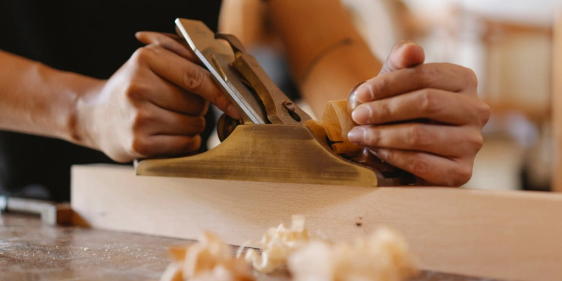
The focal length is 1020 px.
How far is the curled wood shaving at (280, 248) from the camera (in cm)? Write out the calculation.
Opposite edges: (252, 265), (306, 219)
Real size: about 5.0 cm
Size in pixels = sqrt((306 - 252)^2 + (265 - 219)^2) = 71 px
Depth = focal length * real size / size in pixels = 1020 * 5.0 / 71 = 71.8 cm
